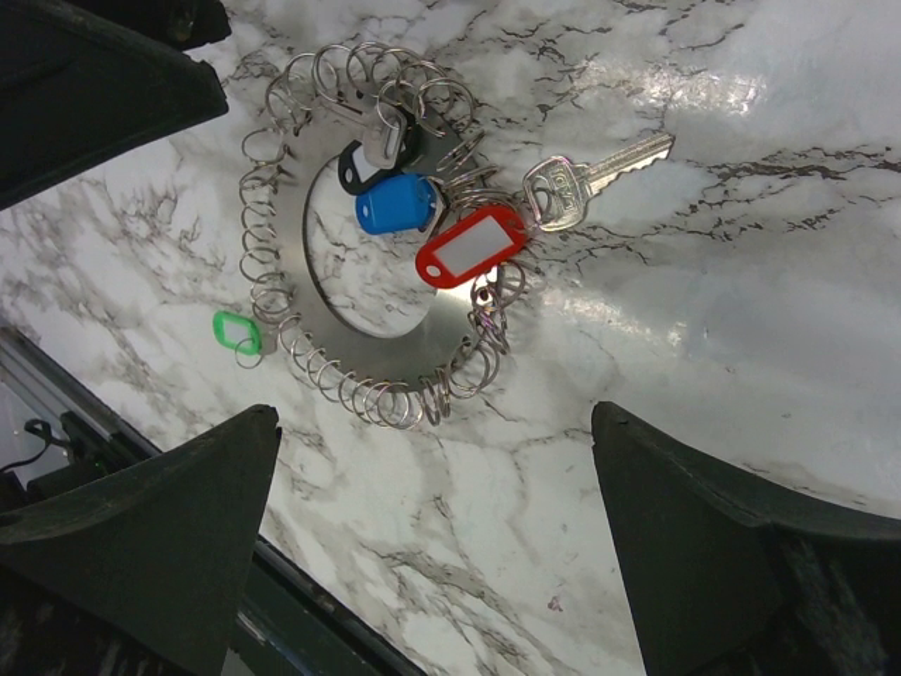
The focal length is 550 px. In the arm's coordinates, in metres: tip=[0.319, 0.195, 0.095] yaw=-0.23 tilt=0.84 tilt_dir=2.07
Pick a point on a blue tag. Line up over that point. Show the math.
Blue tag: at (394, 204)
Spot straight below the gripper: (564, 343)
Gap right in the picture: about -0.076 m
Gap up in the picture: about 0.051 m
Picture right, in the arm's axes = (cos(yaw), sin(yaw)) = (cos(-0.23), sin(-0.23)) = (0.974, -0.228)
Picture up, in the arm's axes = (-sin(yaw), cos(yaw)) = (0.228, 0.974)
Move = gap right * picture right + gap up * picture up = -0.076 * (0.974, -0.228) + 0.051 * (0.228, 0.974) = (-0.062, 0.067) m
Target = tip + move = (0.319, 0.195) + (-0.062, 0.067) = (0.257, 0.262) m
Distance to move = sqrt((-0.062)^2 + 0.067^2) = 0.091 m
Lined up already (within 0.02 m)? 0.091 >= 0.02, so no
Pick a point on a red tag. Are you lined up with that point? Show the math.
Red tag: at (469, 247)
Spot straight below the gripper: (564, 343)
Gap right in the picture: about -0.035 m
Gap up in the picture: about 0.036 m
Picture right, in the arm's axes = (cos(yaw), sin(yaw)) = (cos(-0.23), sin(-0.23)) = (0.974, -0.228)
Picture up, in the arm's axes = (-sin(yaw), cos(yaw)) = (0.228, 0.974)
Move = gap right * picture right + gap up * picture up = -0.035 * (0.974, -0.228) + 0.036 * (0.228, 0.974) = (-0.026, 0.043) m
Target = tip + move = (0.319, 0.195) + (-0.026, 0.043) = (0.293, 0.238) m
Distance to move = sqrt((-0.026)^2 + 0.043^2) = 0.050 m
Lined up (within 0.02 m)? 0.050 >= 0.02, so no
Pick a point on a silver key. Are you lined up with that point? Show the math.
Silver key: at (591, 176)
Spot straight below the gripper: (564, 343)
Gap right in the picture: about 0.009 m
Gap up in the picture: about 0.062 m
Picture right, in the arm's axes = (cos(yaw), sin(yaw)) = (cos(-0.23), sin(-0.23)) = (0.974, -0.228)
Picture up, in the arm's axes = (-sin(yaw), cos(yaw)) = (0.228, 0.974)
Move = gap right * picture right + gap up * picture up = 0.009 * (0.974, -0.228) + 0.062 * (0.228, 0.974) = (0.023, 0.058) m
Target = tip + move = (0.319, 0.195) + (0.023, 0.058) = (0.342, 0.253) m
Distance to move = sqrt(0.023^2 + 0.058^2) = 0.062 m
Lined up (within 0.02 m)? 0.062 >= 0.02, so no
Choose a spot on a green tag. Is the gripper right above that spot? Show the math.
Green tag: at (237, 334)
Spot straight below the gripper: (564, 343)
Gap right in the picture: about -0.216 m
Gap up in the picture: about -0.029 m
Picture right, in the arm's axes = (cos(yaw), sin(yaw)) = (cos(-0.23), sin(-0.23)) = (0.974, -0.228)
Picture up, in the arm's axes = (-sin(yaw), cos(yaw)) = (0.228, 0.974)
Move = gap right * picture right + gap up * picture up = -0.216 * (0.974, -0.228) + (-0.029) * (0.228, 0.974) = (-0.217, 0.021) m
Target = tip + move = (0.319, 0.195) + (-0.217, 0.021) = (0.102, 0.216) m
Distance to move = sqrt((-0.217)^2 + 0.021^2) = 0.218 m
Lined up (within 0.02 m)? 0.218 >= 0.02, so no
